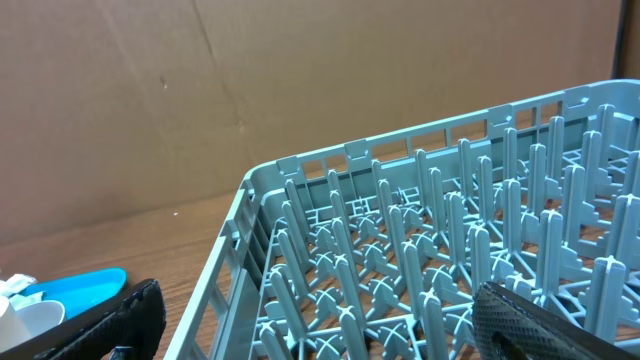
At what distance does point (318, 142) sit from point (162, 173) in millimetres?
311

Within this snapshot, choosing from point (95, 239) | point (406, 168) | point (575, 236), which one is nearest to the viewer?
point (575, 236)

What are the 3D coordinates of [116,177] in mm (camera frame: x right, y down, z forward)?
(-396, -2, 636)

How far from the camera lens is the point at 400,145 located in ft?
1.747

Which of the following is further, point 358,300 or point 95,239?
point 95,239

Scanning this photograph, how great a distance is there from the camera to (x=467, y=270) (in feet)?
1.037

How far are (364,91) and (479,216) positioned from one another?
293 millimetres

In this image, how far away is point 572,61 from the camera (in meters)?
0.534

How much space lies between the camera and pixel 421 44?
0.524m

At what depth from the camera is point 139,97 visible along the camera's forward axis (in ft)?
1.856

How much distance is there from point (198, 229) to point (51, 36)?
0.394 metres

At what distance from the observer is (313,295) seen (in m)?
0.336

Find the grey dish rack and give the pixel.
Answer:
(420,249)

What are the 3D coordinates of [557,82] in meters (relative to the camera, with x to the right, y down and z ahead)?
(0.411, -0.165, 0.549)

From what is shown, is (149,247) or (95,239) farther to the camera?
(95,239)

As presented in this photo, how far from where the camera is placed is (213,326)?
307 millimetres

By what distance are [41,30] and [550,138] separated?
2.485ft

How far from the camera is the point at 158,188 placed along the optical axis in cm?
64.5
